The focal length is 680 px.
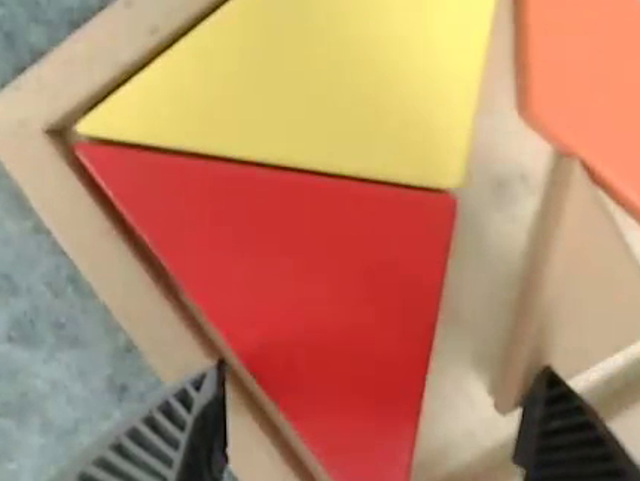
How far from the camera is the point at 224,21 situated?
0.100 metres

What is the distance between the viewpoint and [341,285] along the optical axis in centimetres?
10.9

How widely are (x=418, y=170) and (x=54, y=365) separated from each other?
0.246 ft

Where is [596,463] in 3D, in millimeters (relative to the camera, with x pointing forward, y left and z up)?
(90, -36, -30)

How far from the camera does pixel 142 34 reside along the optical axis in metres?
0.105

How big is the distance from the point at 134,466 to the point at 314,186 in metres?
0.048

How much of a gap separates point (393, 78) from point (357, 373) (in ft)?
0.156

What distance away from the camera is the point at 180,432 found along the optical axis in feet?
0.313

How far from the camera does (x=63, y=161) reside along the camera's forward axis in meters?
0.108

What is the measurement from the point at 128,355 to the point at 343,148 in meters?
0.055

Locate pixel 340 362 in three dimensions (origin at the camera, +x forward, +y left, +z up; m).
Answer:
(0.112, -0.003, -0.020)

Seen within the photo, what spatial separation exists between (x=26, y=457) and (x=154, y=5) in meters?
0.086

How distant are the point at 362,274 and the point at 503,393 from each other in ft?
0.110

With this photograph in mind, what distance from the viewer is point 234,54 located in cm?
10.2

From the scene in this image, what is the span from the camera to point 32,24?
0.111m

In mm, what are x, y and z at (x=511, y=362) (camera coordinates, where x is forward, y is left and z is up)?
(116, -33, -21)

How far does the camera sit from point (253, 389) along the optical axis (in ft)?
0.392

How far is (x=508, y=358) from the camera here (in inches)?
4.59
